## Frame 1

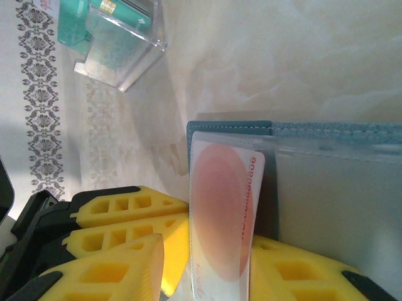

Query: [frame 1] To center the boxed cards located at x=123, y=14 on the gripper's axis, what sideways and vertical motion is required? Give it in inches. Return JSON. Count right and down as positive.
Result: {"right_in": -1.9, "down_in": -3.3}
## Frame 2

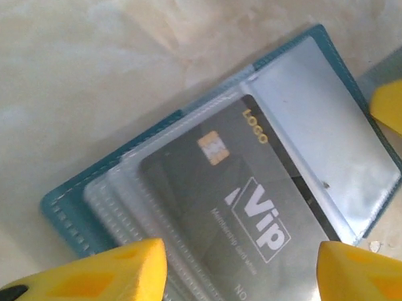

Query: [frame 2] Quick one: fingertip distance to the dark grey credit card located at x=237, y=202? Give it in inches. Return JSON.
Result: {"value_in": 1.1}
